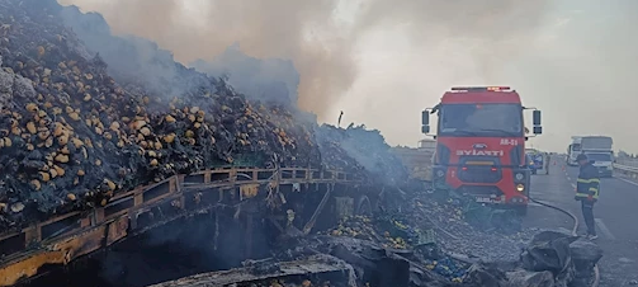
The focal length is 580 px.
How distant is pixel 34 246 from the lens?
4402mm

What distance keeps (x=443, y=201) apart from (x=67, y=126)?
11157 millimetres

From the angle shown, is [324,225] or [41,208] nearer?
[41,208]

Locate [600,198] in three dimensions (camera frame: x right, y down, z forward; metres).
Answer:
(10.03, 1.95, 21.64)

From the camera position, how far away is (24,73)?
5.18 metres

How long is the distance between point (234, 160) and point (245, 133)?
57 cm

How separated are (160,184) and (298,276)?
1.96 m

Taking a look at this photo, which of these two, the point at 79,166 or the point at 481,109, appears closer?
the point at 79,166

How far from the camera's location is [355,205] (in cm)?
1201

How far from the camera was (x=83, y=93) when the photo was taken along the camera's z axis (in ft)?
18.2

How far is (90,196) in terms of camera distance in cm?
475

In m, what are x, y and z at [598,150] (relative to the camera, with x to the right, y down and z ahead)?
(18.96, 0.44, 41.13)

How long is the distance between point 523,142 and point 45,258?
12118 mm

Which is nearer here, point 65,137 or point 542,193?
point 65,137

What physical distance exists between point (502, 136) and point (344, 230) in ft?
19.0

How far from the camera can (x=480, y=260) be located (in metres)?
9.42

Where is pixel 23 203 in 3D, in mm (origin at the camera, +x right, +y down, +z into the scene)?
(-2211, 452, 4231)

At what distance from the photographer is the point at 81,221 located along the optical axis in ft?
15.7

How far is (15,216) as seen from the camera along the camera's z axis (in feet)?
13.6

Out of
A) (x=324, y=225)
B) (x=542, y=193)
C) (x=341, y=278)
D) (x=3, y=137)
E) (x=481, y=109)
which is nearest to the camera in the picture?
(x=3, y=137)

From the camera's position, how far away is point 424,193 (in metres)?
15.3

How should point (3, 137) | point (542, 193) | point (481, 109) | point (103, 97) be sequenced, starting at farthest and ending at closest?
point (542, 193) → point (481, 109) → point (103, 97) → point (3, 137)

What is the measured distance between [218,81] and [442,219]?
23.9ft
